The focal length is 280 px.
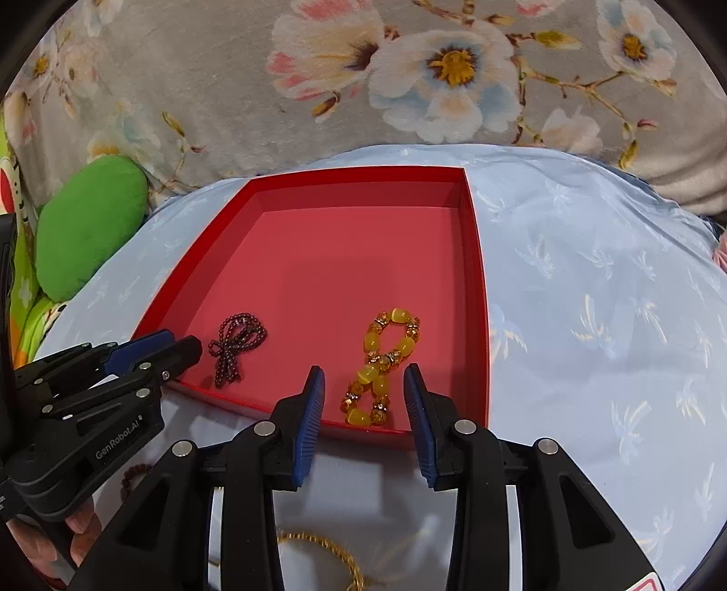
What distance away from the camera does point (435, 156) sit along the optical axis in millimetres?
315

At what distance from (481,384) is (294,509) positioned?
11.9 cm

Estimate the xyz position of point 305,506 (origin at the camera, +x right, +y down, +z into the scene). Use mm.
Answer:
(-32, 108, 121)

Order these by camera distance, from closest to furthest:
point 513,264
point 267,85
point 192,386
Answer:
1. point 192,386
2. point 513,264
3. point 267,85

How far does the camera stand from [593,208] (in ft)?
0.753

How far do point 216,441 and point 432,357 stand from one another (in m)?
0.152

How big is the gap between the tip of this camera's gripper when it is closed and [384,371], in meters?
0.043

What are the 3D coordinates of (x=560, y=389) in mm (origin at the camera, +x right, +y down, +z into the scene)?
(123, 53, 141)

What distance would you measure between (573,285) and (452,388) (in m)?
0.145

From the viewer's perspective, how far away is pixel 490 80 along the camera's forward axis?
10.62 inches

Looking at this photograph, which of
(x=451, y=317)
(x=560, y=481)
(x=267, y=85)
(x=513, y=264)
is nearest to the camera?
(x=560, y=481)

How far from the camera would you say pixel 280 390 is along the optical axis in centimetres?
17.2

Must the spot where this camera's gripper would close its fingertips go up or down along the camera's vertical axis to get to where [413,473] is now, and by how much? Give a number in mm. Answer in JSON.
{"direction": "down", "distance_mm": 51}

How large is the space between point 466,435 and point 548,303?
0.540ft

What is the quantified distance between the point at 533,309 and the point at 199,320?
279 millimetres

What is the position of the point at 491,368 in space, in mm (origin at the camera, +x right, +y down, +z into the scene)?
(79, 39, 161)

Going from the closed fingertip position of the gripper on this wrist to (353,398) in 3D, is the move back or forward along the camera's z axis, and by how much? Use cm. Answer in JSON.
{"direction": "forward", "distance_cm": 3.2}

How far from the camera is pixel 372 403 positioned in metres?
0.160

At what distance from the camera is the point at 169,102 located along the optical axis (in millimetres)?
301

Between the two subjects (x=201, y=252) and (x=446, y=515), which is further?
(x=201, y=252)

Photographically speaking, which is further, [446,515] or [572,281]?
[572,281]

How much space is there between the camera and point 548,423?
0.426 ft

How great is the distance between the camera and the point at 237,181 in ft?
1.392

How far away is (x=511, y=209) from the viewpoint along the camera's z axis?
25.6 cm

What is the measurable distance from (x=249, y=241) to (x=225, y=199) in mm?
145

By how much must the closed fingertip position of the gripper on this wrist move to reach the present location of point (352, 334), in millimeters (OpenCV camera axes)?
(-10, -17, 64)

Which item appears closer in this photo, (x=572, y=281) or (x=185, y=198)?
(x=572, y=281)
